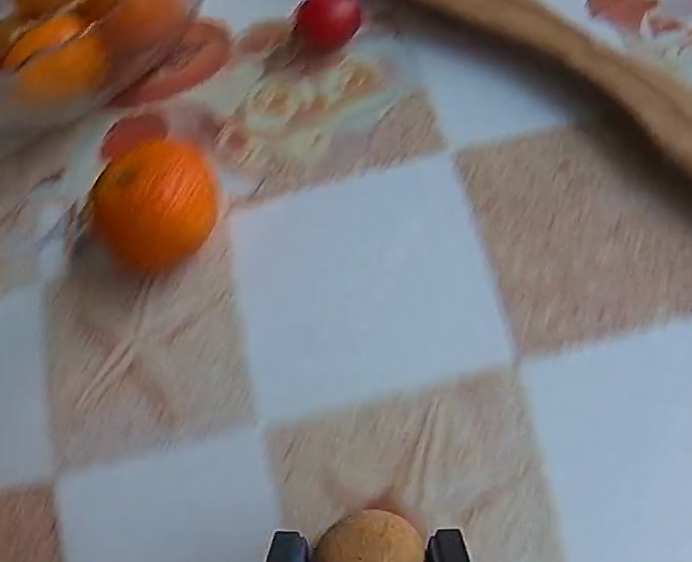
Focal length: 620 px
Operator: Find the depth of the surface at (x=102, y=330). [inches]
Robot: 6.8 inches
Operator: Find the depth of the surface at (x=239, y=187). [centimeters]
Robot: 18.2 centimeters
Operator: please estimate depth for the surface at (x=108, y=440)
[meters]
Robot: 0.160 meters
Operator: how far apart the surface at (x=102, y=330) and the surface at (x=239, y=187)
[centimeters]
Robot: 5.9 centimeters
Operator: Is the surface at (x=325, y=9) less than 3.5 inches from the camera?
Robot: no
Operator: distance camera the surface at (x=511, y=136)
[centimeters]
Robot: 17.2 centimeters
